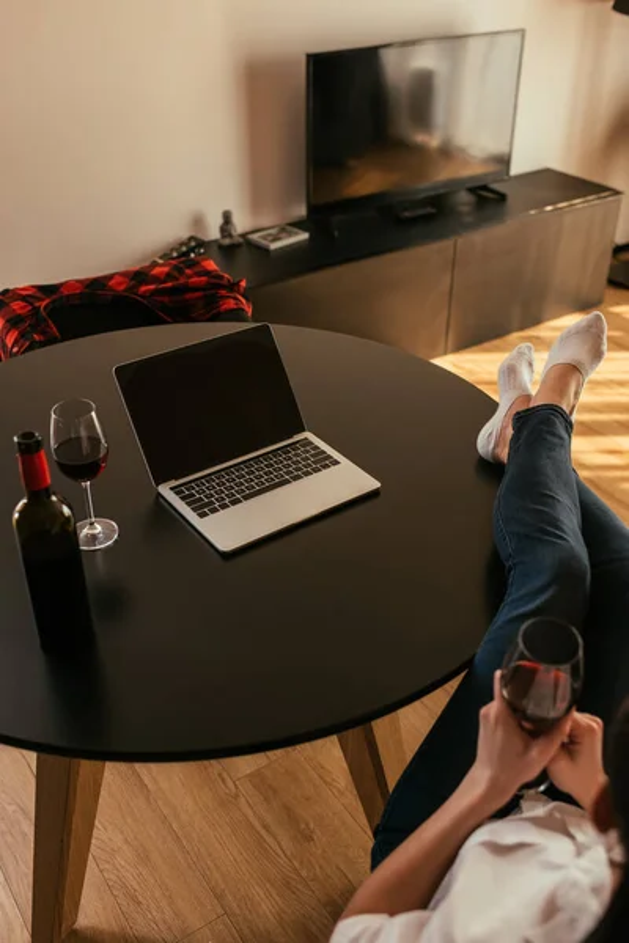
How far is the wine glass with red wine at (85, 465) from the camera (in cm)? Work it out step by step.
Edges: (63, 400), (108, 548)
Actual size: about 20.8 cm
Apparent size = sqrt((108 - 63)^2 + (548 - 400)^2) = 155 px
Focal length: about 930 px
Depth = focal length * actual size / apparent size = 930 * 20.8 / 155 = 124.8 cm
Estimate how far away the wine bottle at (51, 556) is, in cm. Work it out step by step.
Edges: (22, 431), (73, 653)
Actual size: about 25.7 cm
Apparent size = sqrt((73 - 22)^2 + (653 - 431)^2) = 228 px
Depth = focal length * actual size / apparent size = 930 * 25.7 / 228 = 104.8 cm
